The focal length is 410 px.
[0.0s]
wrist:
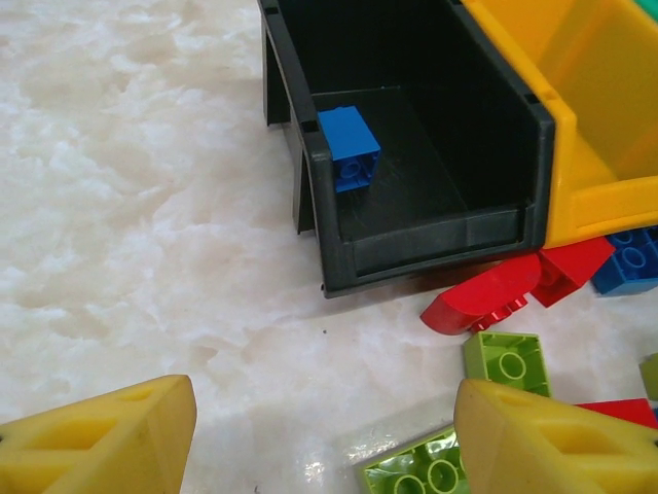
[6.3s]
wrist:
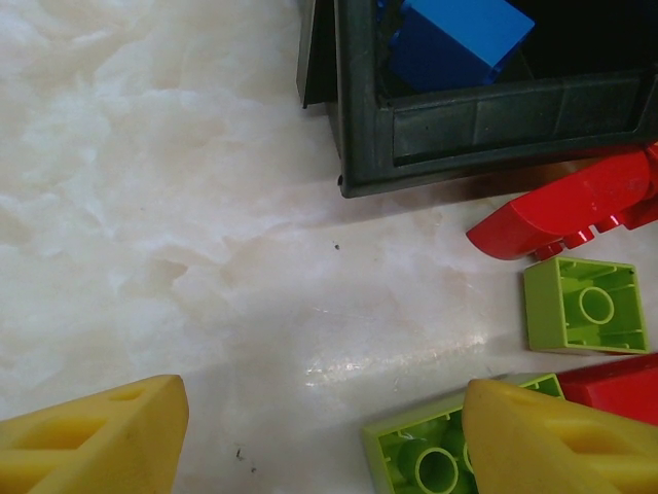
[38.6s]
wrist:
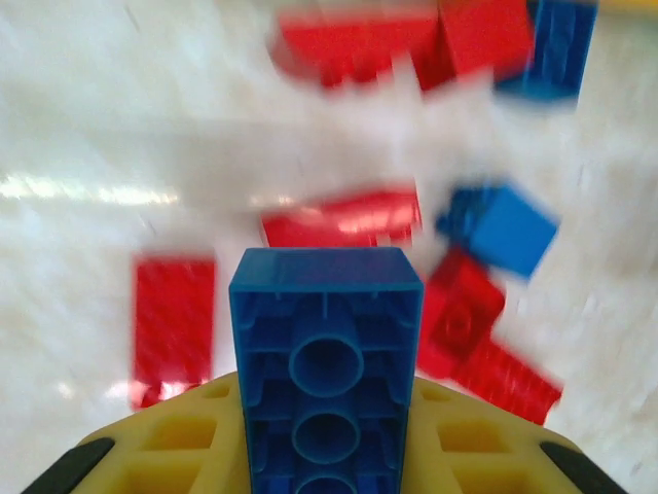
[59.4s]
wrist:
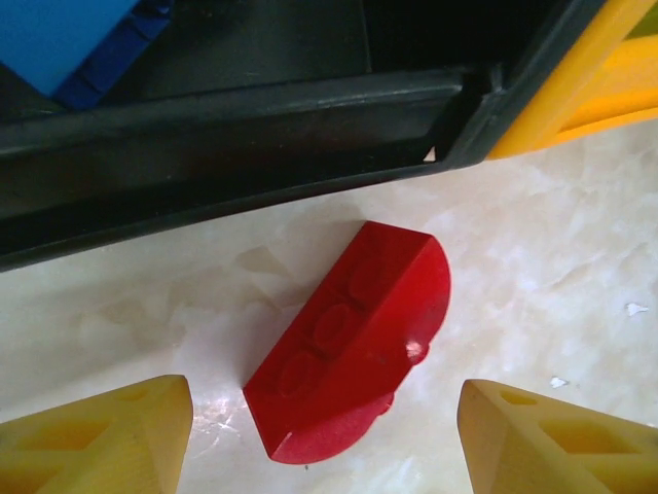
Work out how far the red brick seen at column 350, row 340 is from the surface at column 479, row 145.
About 5.1 centimeters

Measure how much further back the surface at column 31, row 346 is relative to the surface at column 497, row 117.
About 2.1 centimeters

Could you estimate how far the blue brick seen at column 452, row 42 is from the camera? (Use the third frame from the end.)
About 14.6 centimeters

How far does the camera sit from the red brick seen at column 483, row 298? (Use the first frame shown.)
About 20.0 centimeters

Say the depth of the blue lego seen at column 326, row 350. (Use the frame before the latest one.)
About 7.3 centimeters

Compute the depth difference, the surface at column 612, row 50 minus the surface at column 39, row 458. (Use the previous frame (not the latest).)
About 4.4 centimeters

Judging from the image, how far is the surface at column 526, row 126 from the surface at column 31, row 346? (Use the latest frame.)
About 12.3 centimeters

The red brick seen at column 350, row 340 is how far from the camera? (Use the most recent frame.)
About 9.5 centimeters

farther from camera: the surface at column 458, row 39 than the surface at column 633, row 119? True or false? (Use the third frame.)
False

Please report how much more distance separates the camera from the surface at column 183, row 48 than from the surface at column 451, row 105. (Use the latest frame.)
About 2.1 centimeters

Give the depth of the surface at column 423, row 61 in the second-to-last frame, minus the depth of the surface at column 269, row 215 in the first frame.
-6.8 centimeters

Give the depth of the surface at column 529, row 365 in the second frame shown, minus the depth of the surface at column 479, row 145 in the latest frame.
7.2 centimeters

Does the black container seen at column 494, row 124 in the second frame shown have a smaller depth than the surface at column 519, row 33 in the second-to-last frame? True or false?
True

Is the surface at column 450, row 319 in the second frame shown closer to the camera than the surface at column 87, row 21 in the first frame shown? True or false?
True

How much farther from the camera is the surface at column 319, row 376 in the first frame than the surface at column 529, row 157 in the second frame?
6.9 centimeters

